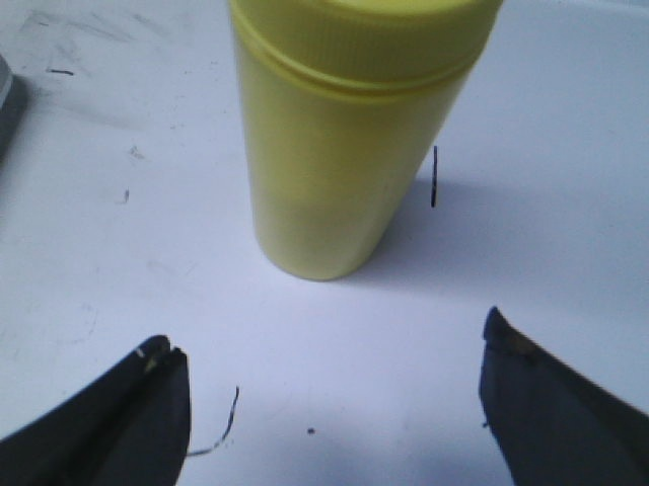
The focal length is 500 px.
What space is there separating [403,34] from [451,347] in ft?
0.573

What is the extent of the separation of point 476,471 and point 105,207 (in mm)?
209

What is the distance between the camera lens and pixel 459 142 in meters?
0.282

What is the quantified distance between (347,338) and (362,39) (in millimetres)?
162

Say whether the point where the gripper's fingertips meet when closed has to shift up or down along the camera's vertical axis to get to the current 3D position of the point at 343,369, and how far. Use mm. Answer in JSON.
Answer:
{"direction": "down", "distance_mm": 31}

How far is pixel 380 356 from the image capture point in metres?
0.231

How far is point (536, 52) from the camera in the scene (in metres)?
0.314

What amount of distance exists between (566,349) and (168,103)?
0.239m

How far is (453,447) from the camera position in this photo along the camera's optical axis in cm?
21.9

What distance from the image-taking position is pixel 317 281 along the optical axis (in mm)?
241

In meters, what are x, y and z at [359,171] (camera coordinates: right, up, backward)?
(0.011, 0.017, -0.140)

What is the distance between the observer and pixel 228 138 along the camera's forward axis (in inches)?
10.57

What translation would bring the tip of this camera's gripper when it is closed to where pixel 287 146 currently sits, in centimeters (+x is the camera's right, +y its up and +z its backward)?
(-1.2, 5.5, -2.0)

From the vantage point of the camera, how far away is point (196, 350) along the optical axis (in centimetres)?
22.4

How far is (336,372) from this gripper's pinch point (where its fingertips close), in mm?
114

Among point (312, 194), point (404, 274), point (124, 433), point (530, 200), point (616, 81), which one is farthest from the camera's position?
point (616, 81)

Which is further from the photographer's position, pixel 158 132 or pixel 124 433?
pixel 158 132

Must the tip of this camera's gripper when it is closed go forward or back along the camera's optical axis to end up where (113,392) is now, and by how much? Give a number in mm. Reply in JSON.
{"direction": "back", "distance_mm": 30}

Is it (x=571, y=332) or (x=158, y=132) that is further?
(x=158, y=132)

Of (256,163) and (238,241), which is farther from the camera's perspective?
(238,241)

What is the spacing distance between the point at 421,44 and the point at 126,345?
18.5cm

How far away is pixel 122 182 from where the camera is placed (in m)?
0.252

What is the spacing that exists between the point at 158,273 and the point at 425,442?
0.468ft

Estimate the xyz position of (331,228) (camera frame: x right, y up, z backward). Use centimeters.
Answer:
(0.3, 0.1, -18.0)

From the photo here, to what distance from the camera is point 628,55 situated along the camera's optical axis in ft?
1.049

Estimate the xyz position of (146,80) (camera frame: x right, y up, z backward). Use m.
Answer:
(-0.097, 0.083, -0.278)

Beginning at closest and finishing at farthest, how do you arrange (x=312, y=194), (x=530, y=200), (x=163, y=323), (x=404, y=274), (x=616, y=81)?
1. (x=312, y=194)
2. (x=163, y=323)
3. (x=404, y=274)
4. (x=530, y=200)
5. (x=616, y=81)
